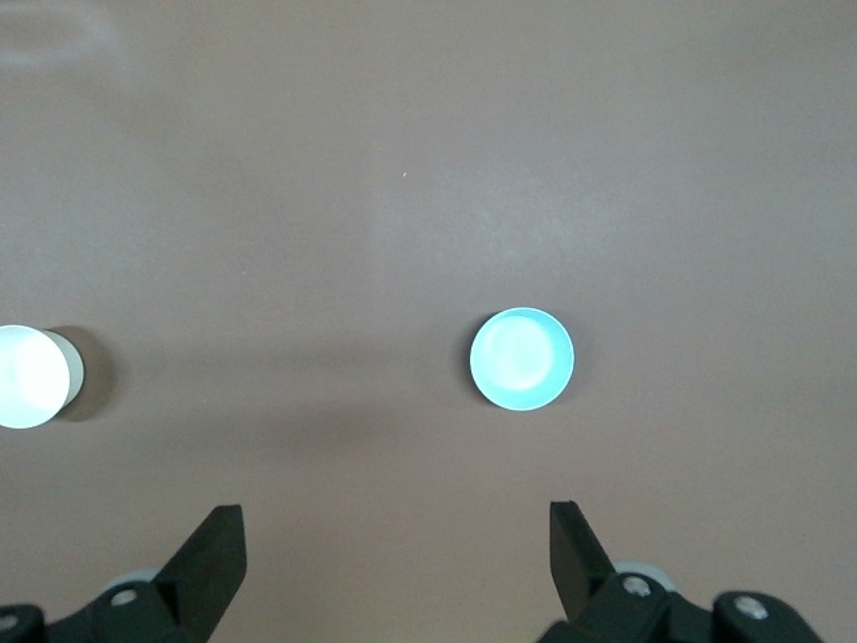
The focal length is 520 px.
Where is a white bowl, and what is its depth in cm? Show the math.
Pixel: (30, 377)
Opposite edges: (42, 330), (42, 423)
Apparent size = 423 - 330 = 93 px
Physical size ≈ 10.8 cm
Distance from the camera = focal length · physical size / apparent size = 520 · 10.8 / 93 = 60.4 cm
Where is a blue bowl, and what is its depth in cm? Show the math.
Pixel: (522, 359)
Opposite edges: (469, 359), (575, 359)
Apparent size = 575 - 469 = 106 px
Physical size ≈ 12.4 cm
Distance from the camera = focal length · physical size / apparent size = 520 · 12.4 / 106 = 60.8 cm
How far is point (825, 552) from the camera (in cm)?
66.8
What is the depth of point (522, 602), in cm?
67.5
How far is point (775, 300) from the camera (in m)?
0.635
